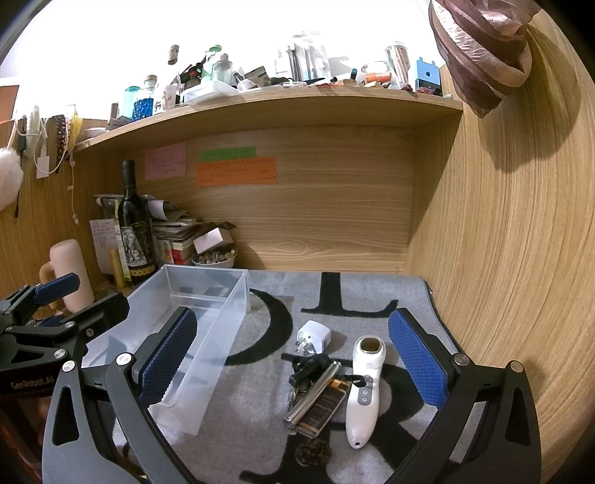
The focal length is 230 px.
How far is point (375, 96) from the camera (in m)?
0.238
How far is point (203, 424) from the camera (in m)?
0.173
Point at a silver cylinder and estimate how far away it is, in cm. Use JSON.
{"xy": [312, 394], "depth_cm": 20.7}
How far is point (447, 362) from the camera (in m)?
0.060
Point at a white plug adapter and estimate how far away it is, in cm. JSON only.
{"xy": [315, 337], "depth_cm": 27.6}
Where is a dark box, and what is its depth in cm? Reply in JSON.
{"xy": [322, 408], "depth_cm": 18.9}
